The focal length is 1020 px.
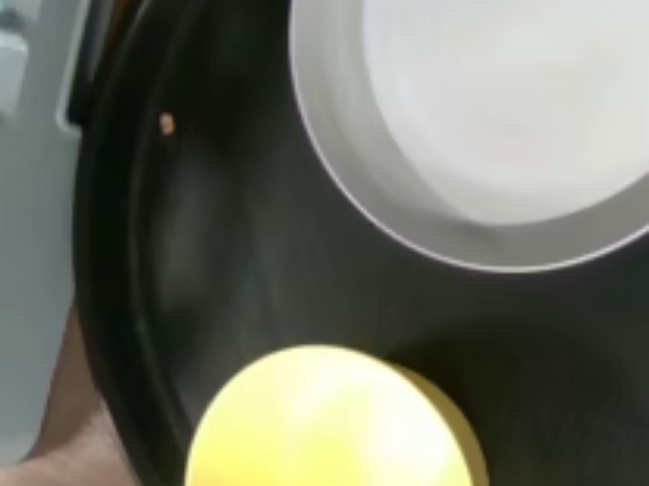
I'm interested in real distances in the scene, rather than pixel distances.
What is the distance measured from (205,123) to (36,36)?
78 millimetres

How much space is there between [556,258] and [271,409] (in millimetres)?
127

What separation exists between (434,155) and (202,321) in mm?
132

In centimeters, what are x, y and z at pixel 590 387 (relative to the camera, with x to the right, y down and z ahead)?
(10.1, 5.4, 37.5)

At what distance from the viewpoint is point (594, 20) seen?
14.62 inches

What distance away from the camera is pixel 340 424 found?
0.416m

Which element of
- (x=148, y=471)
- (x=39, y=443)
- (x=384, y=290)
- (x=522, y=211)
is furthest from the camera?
(x=39, y=443)

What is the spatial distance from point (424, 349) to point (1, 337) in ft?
0.631

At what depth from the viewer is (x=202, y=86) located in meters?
0.461

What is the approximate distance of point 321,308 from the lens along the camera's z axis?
0.432 m

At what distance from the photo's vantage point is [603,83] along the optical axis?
0.370 meters

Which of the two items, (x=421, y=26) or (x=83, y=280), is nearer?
(x=421, y=26)

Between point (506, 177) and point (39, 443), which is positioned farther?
point (39, 443)

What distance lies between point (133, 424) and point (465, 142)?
19.5 centimetres

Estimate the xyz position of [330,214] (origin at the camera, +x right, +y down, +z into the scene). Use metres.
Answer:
(0.004, -0.012, 0.430)

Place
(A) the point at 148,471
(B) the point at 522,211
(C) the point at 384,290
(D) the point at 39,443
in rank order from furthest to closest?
(D) the point at 39,443, (A) the point at 148,471, (C) the point at 384,290, (B) the point at 522,211

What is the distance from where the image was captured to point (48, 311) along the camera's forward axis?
48.9 centimetres

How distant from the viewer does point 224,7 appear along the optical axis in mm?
455

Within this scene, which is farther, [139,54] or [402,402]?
[139,54]

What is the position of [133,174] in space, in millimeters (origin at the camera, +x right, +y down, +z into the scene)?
(-84, -31, 475)

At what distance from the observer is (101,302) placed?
47.2cm

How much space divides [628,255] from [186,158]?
8.00 inches

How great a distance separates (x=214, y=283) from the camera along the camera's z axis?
458 mm
